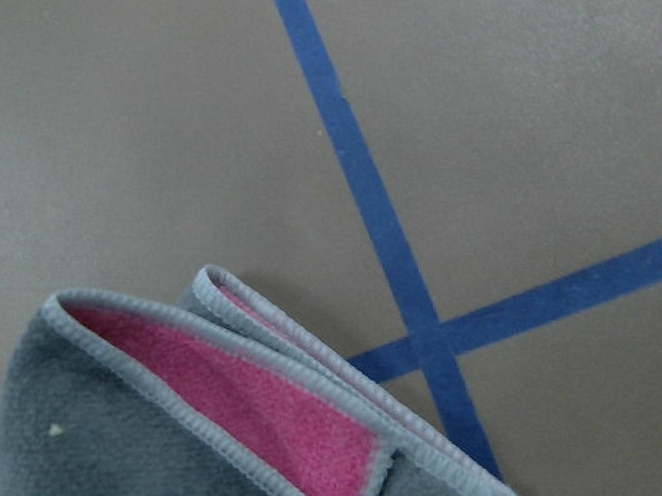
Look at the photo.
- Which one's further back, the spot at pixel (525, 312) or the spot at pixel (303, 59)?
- Seen from the camera, of the spot at pixel (525, 312) and the spot at pixel (303, 59) the further one is the spot at pixel (303, 59).
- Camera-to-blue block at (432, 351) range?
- I don't see a blue block.
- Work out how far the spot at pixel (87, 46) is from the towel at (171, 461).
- The distance of the spot at pixel (87, 46) from the towel at (171, 461) is about 164 mm.
